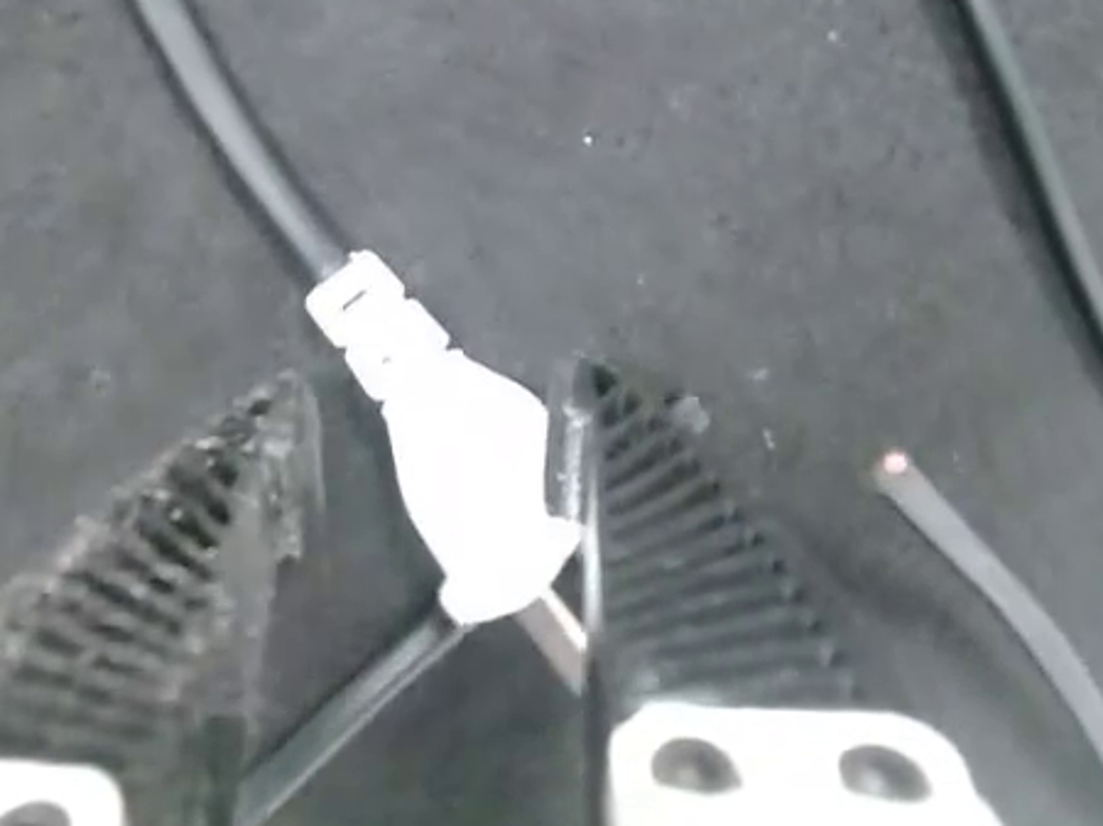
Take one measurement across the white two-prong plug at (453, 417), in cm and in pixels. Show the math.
Physical size ≈ 4.1 cm
Opposite edges: (383, 263), (535, 598)
Size in pixels = √((535 - 383)² + (598 - 263)²) = 368 px
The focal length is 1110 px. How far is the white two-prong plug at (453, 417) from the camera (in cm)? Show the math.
Distance = focal length · physical size / size in pixels = 1110 · 4.1 / 368 = 12.4 cm
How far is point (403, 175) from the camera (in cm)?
12.3
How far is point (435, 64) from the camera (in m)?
0.12
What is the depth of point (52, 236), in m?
0.12
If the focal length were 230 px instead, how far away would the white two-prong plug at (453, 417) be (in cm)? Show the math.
Distance = focal length · physical size / size in pixels = 230 · 4.1 / 368 = 2.6 cm
